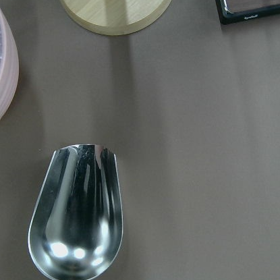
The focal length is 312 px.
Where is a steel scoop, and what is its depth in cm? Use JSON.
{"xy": [76, 216], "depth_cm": 33.0}
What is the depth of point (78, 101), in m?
0.37
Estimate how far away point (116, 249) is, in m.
0.31
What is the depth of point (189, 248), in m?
0.35
